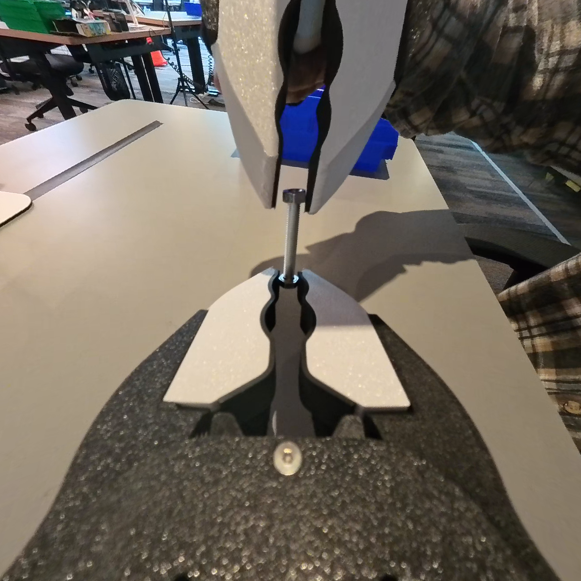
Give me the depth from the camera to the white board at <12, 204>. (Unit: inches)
Approximately 11.9 in.
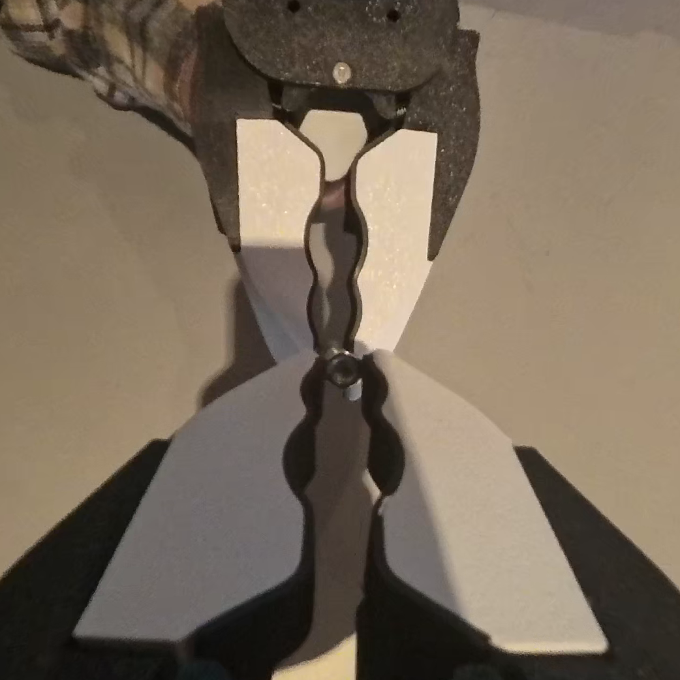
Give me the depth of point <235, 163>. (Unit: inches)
Approximately 6.8 in.
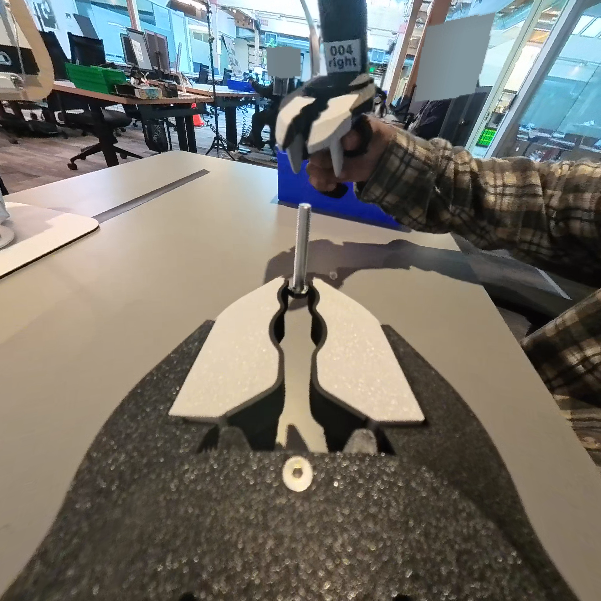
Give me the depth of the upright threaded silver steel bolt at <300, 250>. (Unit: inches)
Approximately 4.5 in.
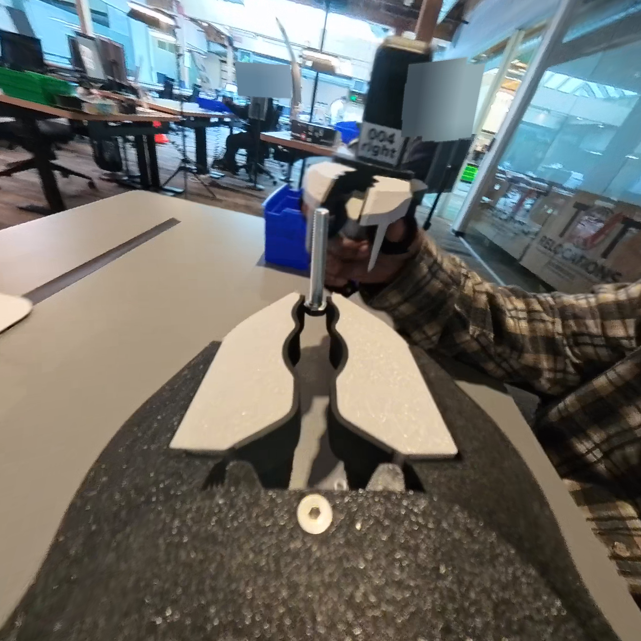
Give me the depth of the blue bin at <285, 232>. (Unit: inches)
Approximately 18.9 in.
